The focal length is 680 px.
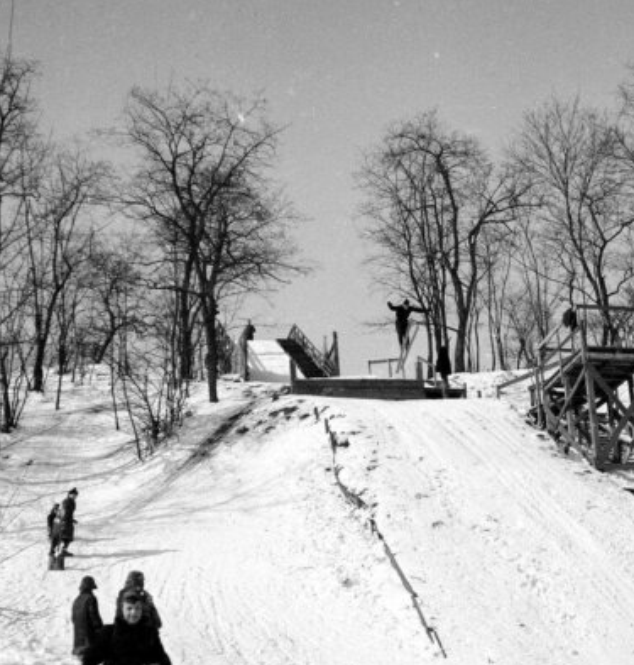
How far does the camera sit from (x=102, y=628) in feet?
20.3

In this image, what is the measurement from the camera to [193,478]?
62.3ft

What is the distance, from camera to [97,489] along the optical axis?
1941 cm

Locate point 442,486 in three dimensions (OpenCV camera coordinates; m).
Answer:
(2.82, 3.47, 14.77)

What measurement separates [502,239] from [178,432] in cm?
2029

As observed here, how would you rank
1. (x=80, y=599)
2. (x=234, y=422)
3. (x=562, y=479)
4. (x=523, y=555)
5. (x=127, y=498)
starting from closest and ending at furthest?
(x=80, y=599), (x=523, y=555), (x=562, y=479), (x=127, y=498), (x=234, y=422)

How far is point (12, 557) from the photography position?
14.3 meters

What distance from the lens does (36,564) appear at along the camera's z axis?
547 inches

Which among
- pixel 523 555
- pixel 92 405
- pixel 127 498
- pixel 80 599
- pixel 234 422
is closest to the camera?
pixel 80 599

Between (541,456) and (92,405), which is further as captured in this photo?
(92,405)

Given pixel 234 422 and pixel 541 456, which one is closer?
pixel 541 456

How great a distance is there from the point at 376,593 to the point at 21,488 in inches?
462

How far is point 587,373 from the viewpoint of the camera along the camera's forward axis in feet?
55.7

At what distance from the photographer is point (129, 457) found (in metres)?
21.6

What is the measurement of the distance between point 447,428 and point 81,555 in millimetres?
9467

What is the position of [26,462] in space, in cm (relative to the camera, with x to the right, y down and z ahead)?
(-847, 392, 2084)

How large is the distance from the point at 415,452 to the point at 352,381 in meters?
7.53

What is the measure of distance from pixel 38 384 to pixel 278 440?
539 inches

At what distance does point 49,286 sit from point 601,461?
24.7 m

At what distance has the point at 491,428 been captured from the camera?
18160 mm

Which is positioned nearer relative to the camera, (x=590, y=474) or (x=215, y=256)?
(x=590, y=474)

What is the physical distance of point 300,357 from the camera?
3197cm

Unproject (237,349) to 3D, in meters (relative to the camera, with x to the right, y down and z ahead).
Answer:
(-3.85, 0.95, 34.60)
